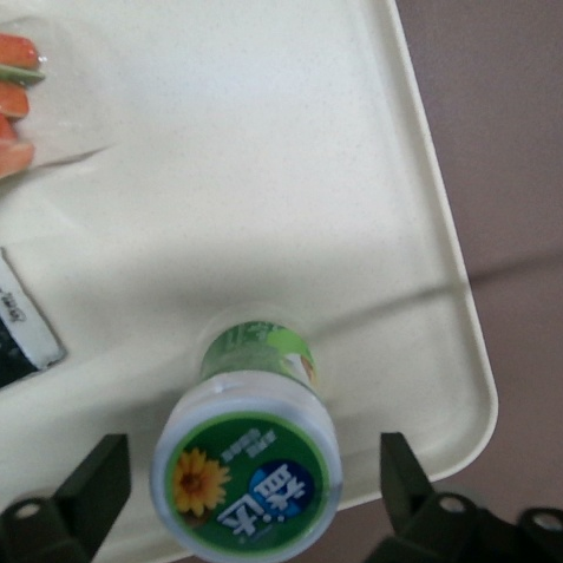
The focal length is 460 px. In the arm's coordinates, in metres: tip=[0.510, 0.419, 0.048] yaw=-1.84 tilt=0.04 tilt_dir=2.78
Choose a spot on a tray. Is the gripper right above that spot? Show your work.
Tray: at (260, 177)
Spot straight below the gripper: (258, 440)
Offset right in the image ≈ 0.000 m
Offset up in the image ≈ 0.090 m
Image right, in the arm's axes = (cos(yaw), sin(yaw)) = (cos(-1.84), sin(-1.84)) = (-0.266, -0.964)
Image up, in the arm's axes = (-sin(yaw), cos(yaw)) = (0.964, -0.266)
Move = offset right × image right + offset up × image up = 0.000 × (-0.266, -0.964) + 0.090 × (0.964, -0.266) = (0.087, -0.024) m
New position = tip + move = (0.510, 0.419) + (0.087, -0.024) = (0.597, 0.395) m
Distance to move = √(0.087² + (-0.024)²) = 0.090 m
Lined up (within 0.02 m)? 0.090 ≥ 0.02, so no
